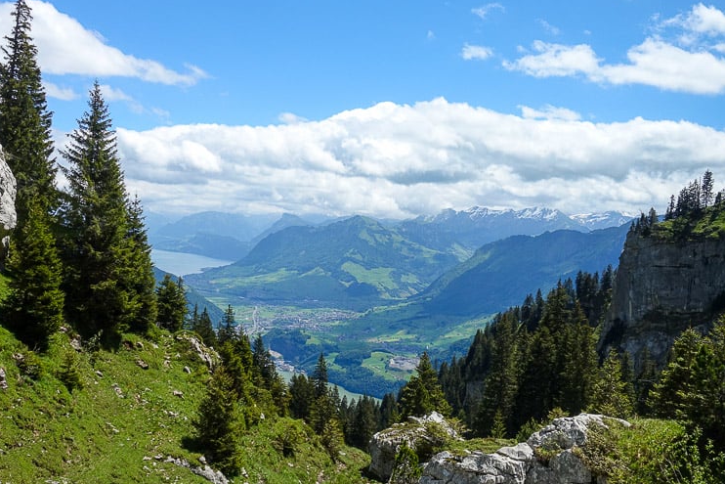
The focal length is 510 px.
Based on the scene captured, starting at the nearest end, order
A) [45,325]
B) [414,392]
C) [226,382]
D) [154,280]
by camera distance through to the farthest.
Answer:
[45,325] → [226,382] → [154,280] → [414,392]

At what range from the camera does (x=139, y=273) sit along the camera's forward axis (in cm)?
3952

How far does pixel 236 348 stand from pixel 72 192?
33.3m

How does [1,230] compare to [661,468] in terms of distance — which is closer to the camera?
[661,468]

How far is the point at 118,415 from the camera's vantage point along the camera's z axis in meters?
28.1

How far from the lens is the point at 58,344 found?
28062mm

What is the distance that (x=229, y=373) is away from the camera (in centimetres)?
4705

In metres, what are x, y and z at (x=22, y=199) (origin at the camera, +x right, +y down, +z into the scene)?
(-25.28, -3.15, 37.19)

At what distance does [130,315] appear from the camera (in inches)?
1407

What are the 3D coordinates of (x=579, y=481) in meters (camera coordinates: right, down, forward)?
(8.26, 9.10, 20.05)

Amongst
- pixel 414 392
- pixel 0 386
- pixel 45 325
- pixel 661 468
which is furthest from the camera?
pixel 414 392

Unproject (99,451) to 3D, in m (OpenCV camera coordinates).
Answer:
(-12.42, 9.81, 24.06)

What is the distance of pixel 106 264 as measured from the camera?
35.4 meters

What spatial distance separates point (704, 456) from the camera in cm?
1802

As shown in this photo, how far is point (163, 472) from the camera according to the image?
25.8 m

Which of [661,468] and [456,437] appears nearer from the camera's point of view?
[661,468]

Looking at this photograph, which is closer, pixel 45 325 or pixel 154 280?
pixel 45 325

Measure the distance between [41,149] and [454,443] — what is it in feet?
127

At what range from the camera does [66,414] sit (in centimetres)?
2421

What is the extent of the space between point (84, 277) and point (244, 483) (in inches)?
690

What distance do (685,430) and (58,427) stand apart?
25569 millimetres

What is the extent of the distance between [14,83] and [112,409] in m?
30.7

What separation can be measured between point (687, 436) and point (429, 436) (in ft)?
66.2
